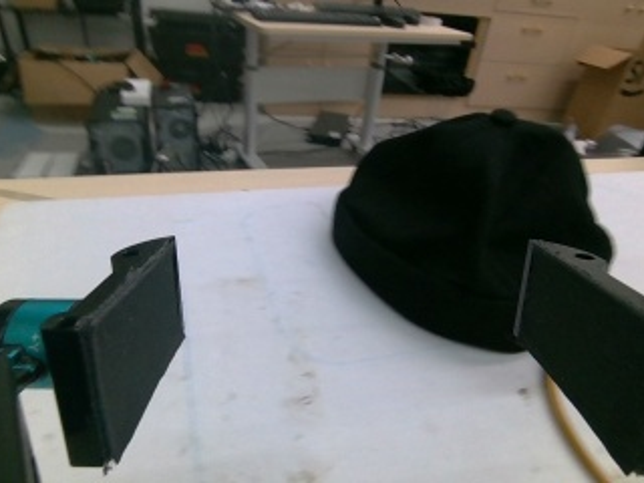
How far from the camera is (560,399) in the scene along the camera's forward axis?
23.4 centimetres

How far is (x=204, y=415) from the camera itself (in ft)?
0.67

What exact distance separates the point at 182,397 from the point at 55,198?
0.27 metres

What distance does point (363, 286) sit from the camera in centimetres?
29.8

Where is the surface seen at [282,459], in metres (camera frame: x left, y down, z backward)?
(0.017, 0.096, -0.191)

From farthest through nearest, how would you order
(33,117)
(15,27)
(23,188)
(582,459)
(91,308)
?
(15,27)
(33,117)
(23,188)
(582,459)
(91,308)

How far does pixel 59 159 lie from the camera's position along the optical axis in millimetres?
1567

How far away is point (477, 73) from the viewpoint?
2.85 metres

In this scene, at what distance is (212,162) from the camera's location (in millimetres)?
1966

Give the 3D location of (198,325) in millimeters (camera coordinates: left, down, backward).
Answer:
(72, 49, -253)

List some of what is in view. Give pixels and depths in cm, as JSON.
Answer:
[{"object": "cap", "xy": [471, 222], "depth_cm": 26.0}]

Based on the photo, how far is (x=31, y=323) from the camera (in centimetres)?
7.5

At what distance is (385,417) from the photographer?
0.21m

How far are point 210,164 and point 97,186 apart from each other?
1.58 m

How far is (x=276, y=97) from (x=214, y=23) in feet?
3.29

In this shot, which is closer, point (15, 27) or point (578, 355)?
point (578, 355)

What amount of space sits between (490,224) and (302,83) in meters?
1.76

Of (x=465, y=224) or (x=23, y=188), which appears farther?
(x=23, y=188)
